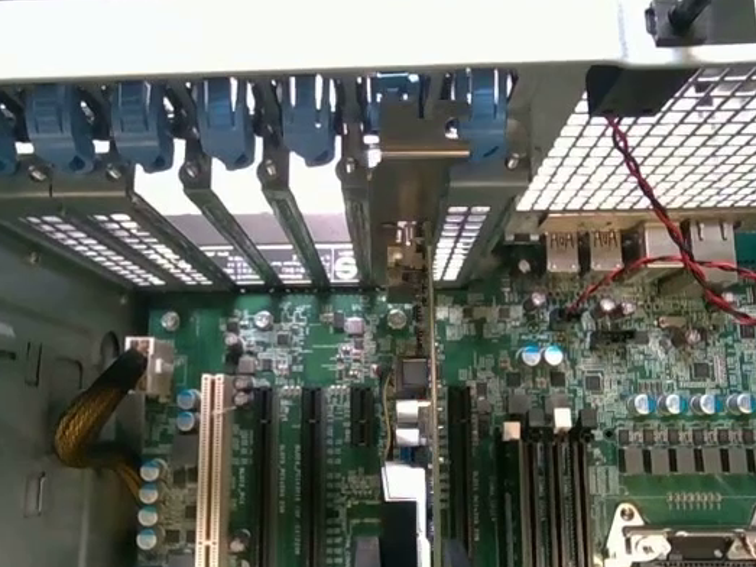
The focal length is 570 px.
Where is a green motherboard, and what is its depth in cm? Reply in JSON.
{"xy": [596, 360], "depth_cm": 24.2}
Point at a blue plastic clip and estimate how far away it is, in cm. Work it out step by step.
Location: (140, 122)
Edge pixels: (112, 132), (168, 121)
Size in pixels = sqrt((168 - 112)^2 + (132 - 121)^2) = 57 px
Real size ≈ 1.3 cm
Distance from the camera = focal length * real size / size in pixels = 570 * 1.3 / 57 = 13.0 cm
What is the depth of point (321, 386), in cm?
24.3
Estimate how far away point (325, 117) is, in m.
0.131
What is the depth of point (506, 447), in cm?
23.2
